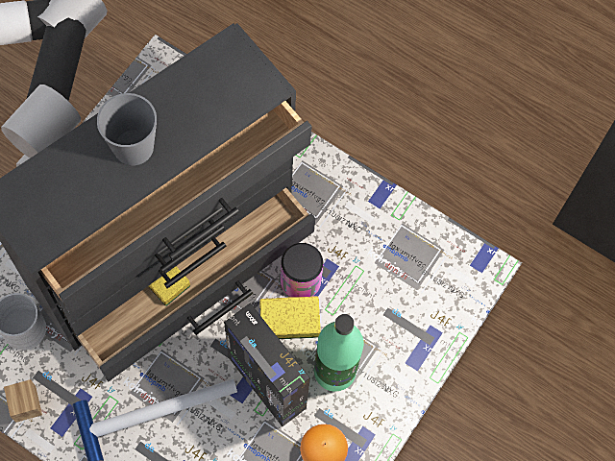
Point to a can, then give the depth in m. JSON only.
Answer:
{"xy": [301, 270], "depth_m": 2.162}

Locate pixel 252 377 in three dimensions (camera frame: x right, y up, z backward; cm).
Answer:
(-9.5, -25.3, -211.7)

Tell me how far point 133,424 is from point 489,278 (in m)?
0.700

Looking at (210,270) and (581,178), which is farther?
(581,178)

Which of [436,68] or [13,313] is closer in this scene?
[13,313]

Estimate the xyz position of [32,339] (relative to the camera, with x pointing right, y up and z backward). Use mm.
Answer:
(-484, -192, -2174)

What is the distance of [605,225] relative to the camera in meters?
3.161

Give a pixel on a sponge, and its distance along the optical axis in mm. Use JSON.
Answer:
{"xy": [292, 316], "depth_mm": 2212}

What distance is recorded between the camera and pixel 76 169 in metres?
1.869

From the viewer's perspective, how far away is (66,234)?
183.1 cm

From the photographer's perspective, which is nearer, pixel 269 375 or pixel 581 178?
pixel 269 375

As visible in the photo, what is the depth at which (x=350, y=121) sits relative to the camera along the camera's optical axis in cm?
343.3

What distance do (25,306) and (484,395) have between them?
4.535 ft

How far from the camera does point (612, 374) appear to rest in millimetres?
3199

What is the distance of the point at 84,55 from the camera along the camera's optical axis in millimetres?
3482

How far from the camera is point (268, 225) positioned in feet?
7.527

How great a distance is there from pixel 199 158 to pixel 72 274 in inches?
10.36

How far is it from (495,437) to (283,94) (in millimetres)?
1505

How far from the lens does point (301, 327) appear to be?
2.205 m
